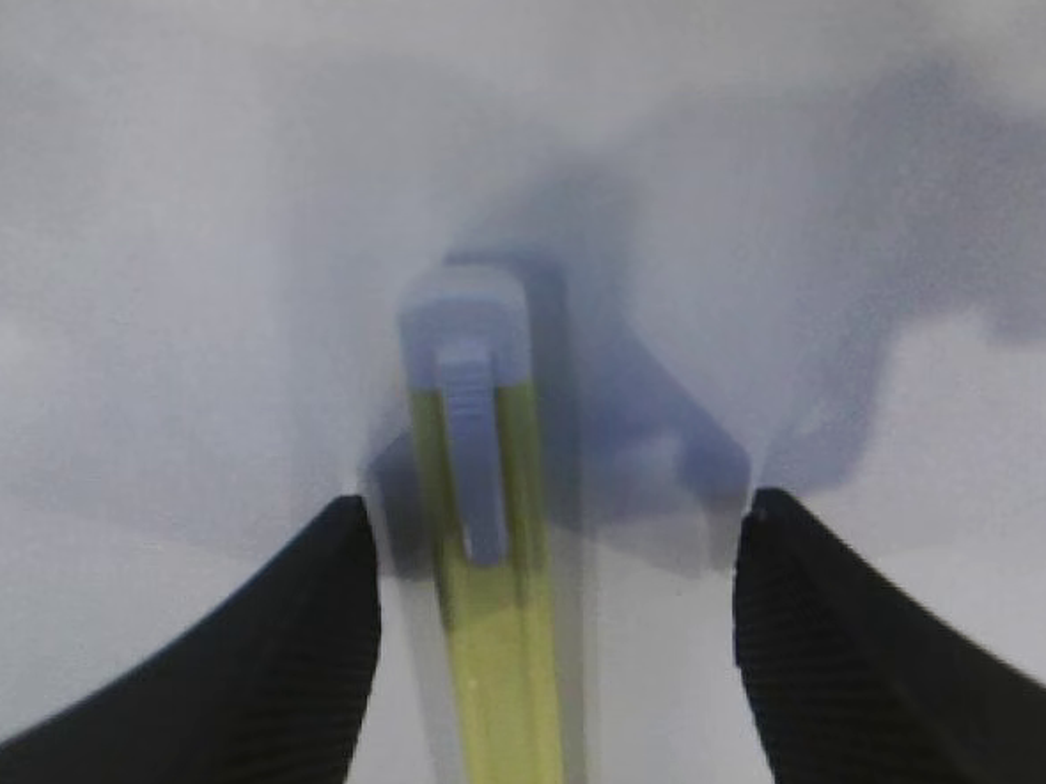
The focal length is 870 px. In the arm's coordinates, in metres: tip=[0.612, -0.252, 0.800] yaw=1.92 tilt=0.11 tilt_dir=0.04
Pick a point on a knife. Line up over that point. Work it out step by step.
Knife: at (502, 653)
Spot straight below the gripper: (549, 517)
Offset right in the image ~ -0.006 m
Offset up in the image ~ -0.016 m
Image right, in the arm's axes = (cos(yaw), sin(yaw)) = (cos(1.92), sin(1.92)) = (-0.342, 0.940)
Image up, in the arm's axes = (-sin(yaw), cos(yaw)) = (-0.940, -0.342)
Move = offset right * image right + offset up * image up = -0.006 * (-0.342, 0.940) + (-0.016) * (-0.940, -0.342) = (0.017, 0.000) m
New position = tip + move = (0.612, -0.252) + (0.017, 0.000) = (0.629, -0.252) m
Length of the move = sqrt(0.017**2 + 0.000**2) = 0.017 m
Lined up to begin with (within 0.02 m)? 0.017 < 0.02, so yes
